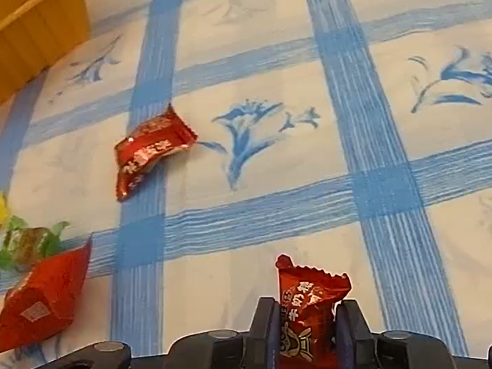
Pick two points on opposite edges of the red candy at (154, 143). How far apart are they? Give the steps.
Real span ~ 4.4 cm
Endpoints: (118, 172), (182, 121)
Span in pixels = sqrt((182 - 118)**2 + (172 - 121)**2) = 82 px
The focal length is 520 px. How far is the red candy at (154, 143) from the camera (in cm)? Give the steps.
Distance from the camera = focal length * real span / span in pixels = 520 * 4.4 / 82 = 27.9 cm
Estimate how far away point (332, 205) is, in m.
0.233
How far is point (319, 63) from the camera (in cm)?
29.3
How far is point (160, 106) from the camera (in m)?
0.301
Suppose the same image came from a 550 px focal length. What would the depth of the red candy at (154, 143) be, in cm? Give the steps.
Distance from the camera = focal length * real span / span in pixels = 550 * 4.4 / 82 = 29.5 cm
